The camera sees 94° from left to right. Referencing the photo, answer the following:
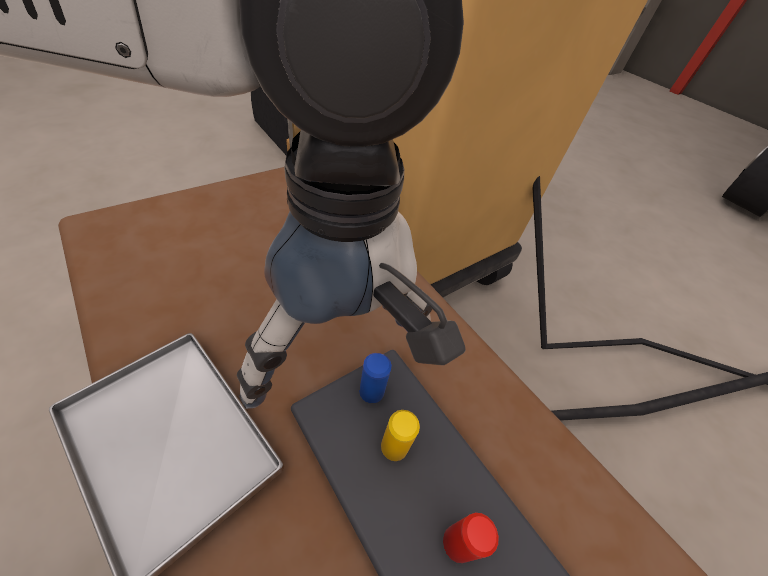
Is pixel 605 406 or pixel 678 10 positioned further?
pixel 678 10

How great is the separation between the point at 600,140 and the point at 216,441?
11.157 ft

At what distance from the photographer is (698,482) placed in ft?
3.81

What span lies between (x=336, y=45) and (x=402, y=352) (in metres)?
0.35

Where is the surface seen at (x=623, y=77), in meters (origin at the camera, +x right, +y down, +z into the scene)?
(2.721, -2.391, 4.059)

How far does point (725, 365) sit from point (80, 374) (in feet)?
7.69

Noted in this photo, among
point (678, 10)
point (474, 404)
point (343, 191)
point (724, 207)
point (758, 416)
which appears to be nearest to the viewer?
point (343, 191)

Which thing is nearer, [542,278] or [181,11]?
[181,11]

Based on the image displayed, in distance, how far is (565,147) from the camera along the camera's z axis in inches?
45.29

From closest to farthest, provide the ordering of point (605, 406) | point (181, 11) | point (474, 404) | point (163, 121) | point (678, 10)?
point (181, 11)
point (474, 404)
point (605, 406)
point (163, 121)
point (678, 10)

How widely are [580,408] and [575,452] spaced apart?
1.00 meters

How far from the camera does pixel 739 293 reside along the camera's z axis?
1.81m

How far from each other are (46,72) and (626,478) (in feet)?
13.03

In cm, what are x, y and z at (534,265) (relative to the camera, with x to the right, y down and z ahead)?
(74.3, -11.1, 176.4)

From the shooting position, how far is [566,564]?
0.30 metres

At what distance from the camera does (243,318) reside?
1.389 ft

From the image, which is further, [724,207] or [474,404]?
[724,207]

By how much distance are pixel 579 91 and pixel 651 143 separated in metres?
2.64

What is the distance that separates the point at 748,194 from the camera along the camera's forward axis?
221.3 cm

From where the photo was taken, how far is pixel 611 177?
2459mm

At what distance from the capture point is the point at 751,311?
5.693 feet

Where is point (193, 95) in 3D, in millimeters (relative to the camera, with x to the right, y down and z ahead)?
(-1336, -1350, 2505)

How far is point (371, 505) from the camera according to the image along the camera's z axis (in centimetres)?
30.5
